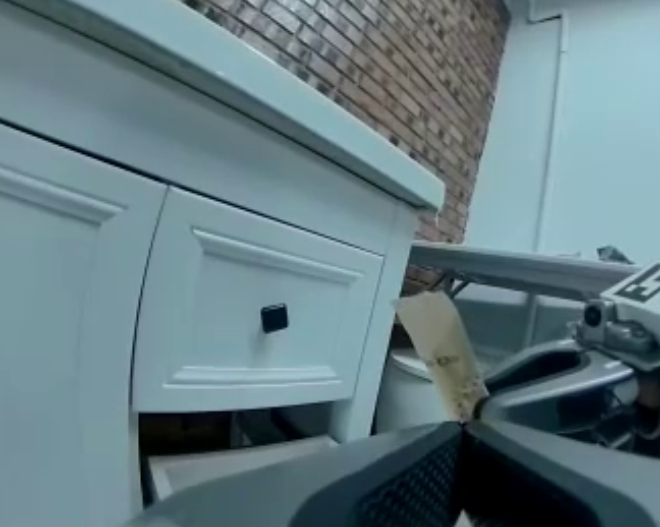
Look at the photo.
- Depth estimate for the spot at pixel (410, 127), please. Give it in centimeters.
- 103.8 centimeters.
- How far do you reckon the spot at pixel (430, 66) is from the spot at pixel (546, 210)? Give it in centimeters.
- Close to 75.3 centimeters.
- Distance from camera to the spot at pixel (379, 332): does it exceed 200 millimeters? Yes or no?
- yes
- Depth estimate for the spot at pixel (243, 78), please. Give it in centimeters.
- The depth is 28.3 centimeters.
